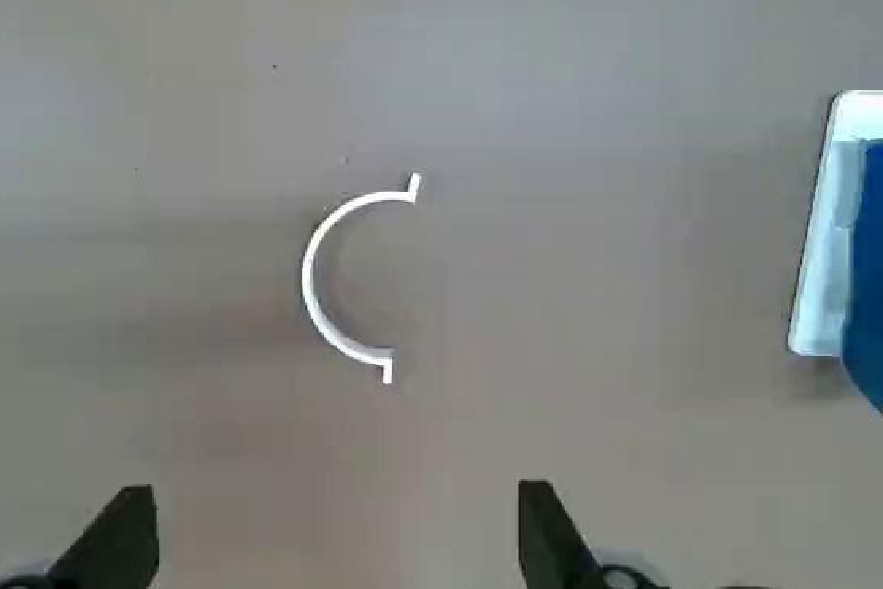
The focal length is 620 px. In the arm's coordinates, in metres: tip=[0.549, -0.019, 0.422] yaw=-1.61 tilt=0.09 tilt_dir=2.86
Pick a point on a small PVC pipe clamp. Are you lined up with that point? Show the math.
Small PVC pipe clamp: pixel (380, 356)
Going straight down, the gripper lands at: (378, 241)
Gap right in the picture ~ 0.001 m
Gap up in the picture ~ -0.109 m
Picture right, in the arm's axes = (cos(yaw), sin(yaw)) = (cos(-1.61), sin(-1.61)) = (-0.039, -0.999)
Picture up, in the arm's axes = (-sin(yaw), cos(yaw)) = (0.999, -0.039)
Move = gap right * picture right + gap up * picture up = 0.001 * (-0.039, -0.999) + (-0.109) * (0.999, -0.039) = (-0.109, 0.003) m
New position = tip + move = (0.549, -0.019) + (-0.109, 0.003) = (0.440, -0.016) m
Distance to move = sqrt((-0.109)**2 + 0.003**2) = 0.109 m
Lined up (within 0.02 m)? 0.109 >= 0.02, so no
